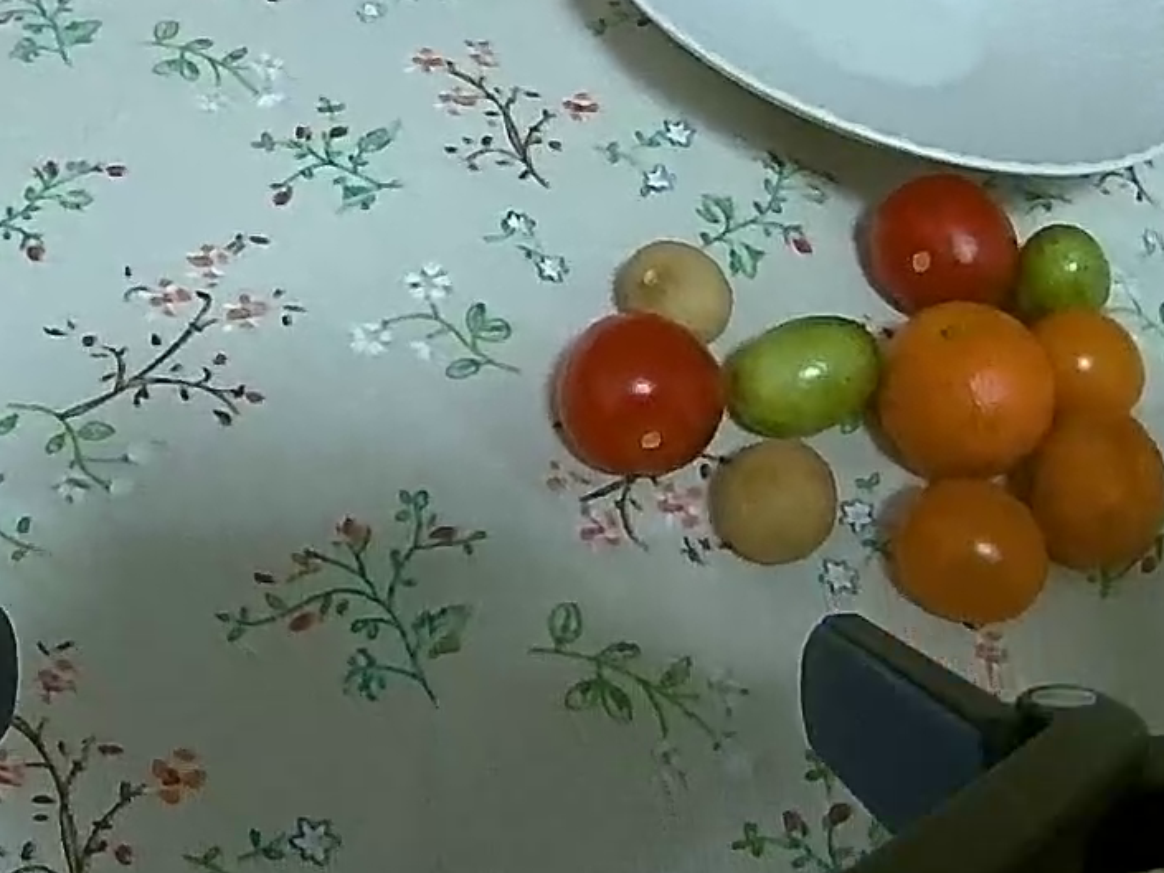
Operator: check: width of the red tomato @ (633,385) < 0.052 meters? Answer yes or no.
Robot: yes
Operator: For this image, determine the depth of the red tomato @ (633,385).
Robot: 0.260 meters
